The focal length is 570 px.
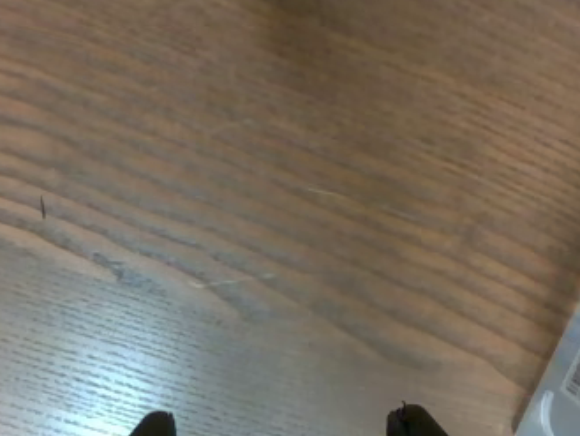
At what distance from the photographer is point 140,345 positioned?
0.274 meters

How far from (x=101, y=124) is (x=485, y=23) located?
187 mm

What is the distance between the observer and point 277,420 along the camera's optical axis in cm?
28.5

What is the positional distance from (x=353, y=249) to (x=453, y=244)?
52mm

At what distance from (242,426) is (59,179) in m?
0.147

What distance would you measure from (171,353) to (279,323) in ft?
0.175

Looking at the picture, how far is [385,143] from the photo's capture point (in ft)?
0.907

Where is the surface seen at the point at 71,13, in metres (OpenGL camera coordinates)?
(-0.095, 0.089, -0.256)

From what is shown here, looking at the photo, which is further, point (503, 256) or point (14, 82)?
point (503, 256)

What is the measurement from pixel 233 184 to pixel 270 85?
0.049 metres

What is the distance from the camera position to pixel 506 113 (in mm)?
282

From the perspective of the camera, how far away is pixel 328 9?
0.267 m

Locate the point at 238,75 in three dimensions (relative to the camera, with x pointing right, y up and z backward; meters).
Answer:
(-0.023, 0.065, -0.266)

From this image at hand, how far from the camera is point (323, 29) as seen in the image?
268 millimetres

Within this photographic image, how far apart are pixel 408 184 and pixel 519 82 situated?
0.247 feet

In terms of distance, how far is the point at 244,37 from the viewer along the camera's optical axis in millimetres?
264

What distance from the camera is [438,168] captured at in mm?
281

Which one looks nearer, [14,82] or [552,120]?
[14,82]

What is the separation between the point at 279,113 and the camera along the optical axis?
0.270m

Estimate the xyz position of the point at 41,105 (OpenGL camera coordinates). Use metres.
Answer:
(-0.110, 0.050, -0.258)
